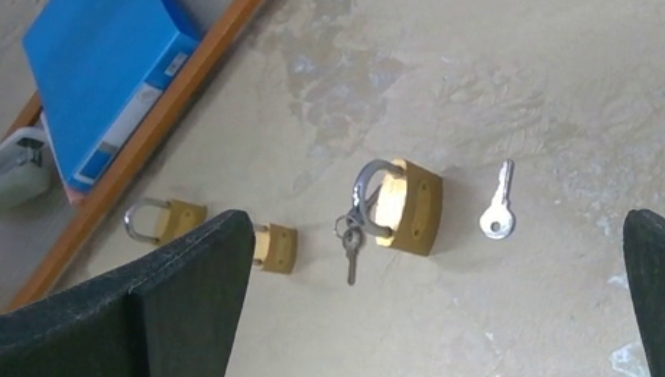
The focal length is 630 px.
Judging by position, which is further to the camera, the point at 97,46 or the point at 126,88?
the point at 97,46

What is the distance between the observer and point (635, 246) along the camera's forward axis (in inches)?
5.28

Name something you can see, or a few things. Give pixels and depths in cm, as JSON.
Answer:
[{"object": "single key", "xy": [498, 214], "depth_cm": 33.7}]

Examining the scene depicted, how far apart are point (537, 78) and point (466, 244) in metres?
0.10

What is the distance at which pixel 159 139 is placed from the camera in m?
0.54

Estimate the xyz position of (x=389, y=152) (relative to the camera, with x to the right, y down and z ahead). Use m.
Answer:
(0.037, -0.023, 0.395)

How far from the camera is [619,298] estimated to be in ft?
0.94

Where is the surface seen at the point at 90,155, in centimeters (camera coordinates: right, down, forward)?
(-18.9, -2.7, 53.9)

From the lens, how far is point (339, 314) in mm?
391

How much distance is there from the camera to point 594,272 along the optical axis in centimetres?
29.6

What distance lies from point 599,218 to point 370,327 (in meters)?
0.15

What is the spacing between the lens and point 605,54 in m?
0.32

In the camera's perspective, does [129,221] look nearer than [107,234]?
Yes

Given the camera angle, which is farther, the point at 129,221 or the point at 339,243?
the point at 129,221

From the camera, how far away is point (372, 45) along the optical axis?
0.43 m

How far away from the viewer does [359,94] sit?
0.42 meters

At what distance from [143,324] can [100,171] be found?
1.553ft
